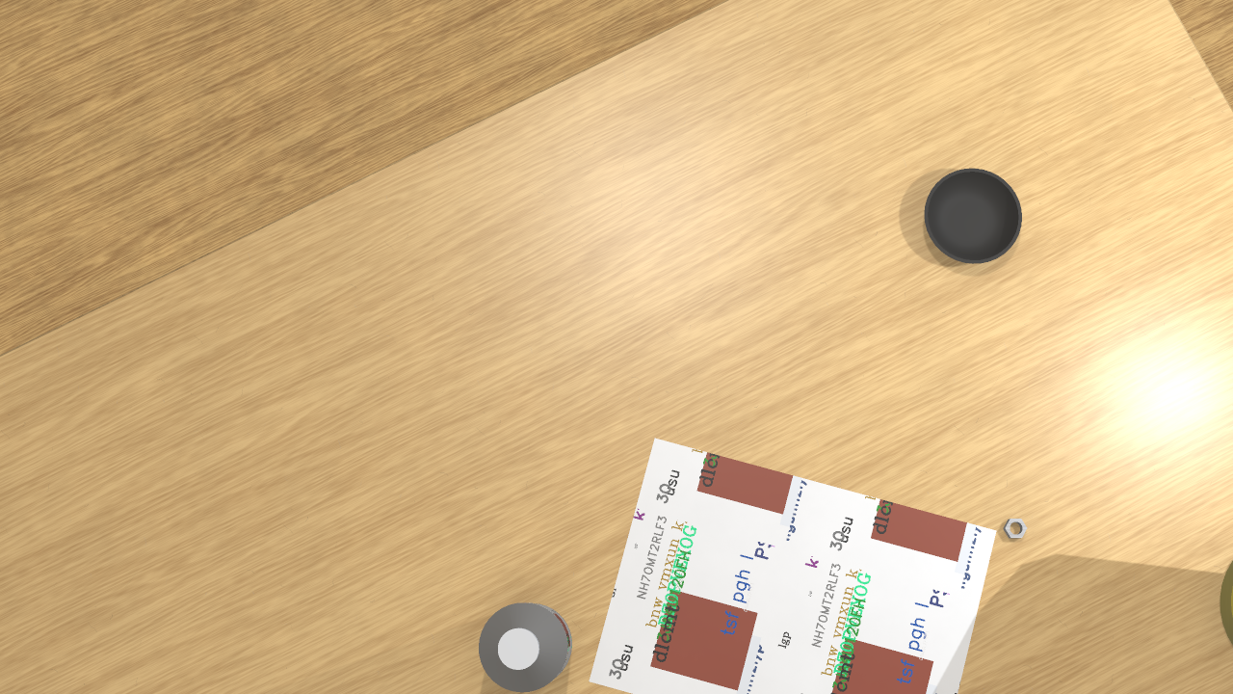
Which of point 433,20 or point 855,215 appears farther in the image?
point 433,20

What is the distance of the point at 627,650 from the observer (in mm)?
1436

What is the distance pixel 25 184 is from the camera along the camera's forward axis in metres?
2.280

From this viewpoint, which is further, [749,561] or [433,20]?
[433,20]

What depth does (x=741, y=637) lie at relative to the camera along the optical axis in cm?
143.6

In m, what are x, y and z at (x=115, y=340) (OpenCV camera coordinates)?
(-0.429, -0.005, 1.478)

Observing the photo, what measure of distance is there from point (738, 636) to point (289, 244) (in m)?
0.509

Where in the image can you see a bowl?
(973,216)

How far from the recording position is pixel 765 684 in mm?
1431

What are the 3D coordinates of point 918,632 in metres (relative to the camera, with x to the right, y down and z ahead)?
(0.251, 0.238, 1.436)

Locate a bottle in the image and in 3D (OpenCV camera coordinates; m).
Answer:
(525,646), at (-0.067, 0.219, 1.262)

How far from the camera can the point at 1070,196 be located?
1.491 m

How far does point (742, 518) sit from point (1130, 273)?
1.296ft

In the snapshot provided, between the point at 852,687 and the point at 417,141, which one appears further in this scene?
the point at 417,141

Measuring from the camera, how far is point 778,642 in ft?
4.710

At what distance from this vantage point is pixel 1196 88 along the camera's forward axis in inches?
59.25

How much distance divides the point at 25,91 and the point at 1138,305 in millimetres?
1514

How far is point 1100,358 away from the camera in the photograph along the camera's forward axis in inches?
57.87

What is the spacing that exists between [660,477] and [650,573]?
8.0 cm
